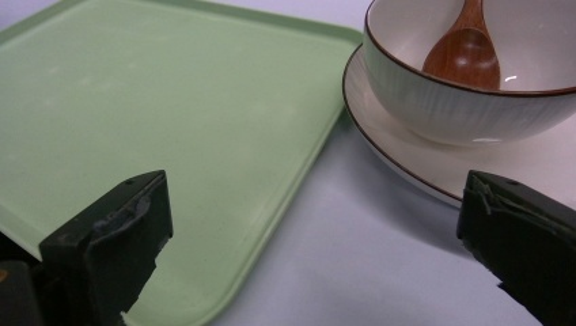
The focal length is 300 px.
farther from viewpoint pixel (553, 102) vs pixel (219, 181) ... Pixel (219, 181).
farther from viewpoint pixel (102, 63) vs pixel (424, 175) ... Pixel (102, 63).
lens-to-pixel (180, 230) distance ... 0.17 m.
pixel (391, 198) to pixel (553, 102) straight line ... 0.08 m.
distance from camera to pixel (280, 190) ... 0.18 m.
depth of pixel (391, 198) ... 0.17 m.
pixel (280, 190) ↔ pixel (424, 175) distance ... 0.09 m.
